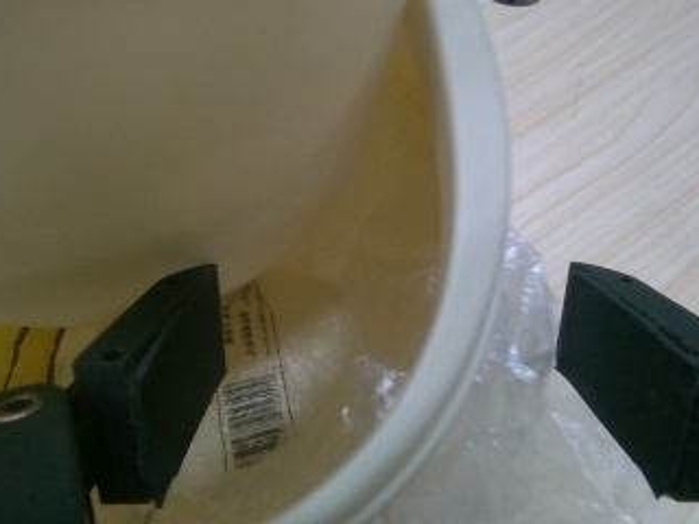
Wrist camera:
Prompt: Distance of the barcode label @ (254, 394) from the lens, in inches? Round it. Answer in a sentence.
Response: The depth of the barcode label @ (254, 394) is 8 in.

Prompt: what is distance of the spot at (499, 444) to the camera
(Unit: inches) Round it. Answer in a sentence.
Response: The camera sees the spot at (499, 444) at a depth of 8 in.

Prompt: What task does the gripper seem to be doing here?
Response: The gripper seems to be reaching around a pale curved rim, perhaps to grasp it.

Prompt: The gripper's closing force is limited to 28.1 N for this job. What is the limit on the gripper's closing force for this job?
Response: The closing force is limited to 28.1 N.

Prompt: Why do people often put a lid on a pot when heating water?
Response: A lid traps heat and steam, so the water boils sooner.

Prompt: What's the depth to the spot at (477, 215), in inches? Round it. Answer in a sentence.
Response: The z-distance from the camera to the spot at (477, 215) is 3 in.

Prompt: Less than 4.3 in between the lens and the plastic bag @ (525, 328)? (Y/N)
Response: N

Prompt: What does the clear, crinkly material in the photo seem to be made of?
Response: It seems to be made of thin, transparent plastic.

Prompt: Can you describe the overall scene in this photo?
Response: A close-up view shows a pale, curved rim with clear crinkly plastic beside it and a printed barcode visible within the curve. Two dark gripper jaws sit at the left and right, and a light surface with a wood-grain pattern shows at the upper right.

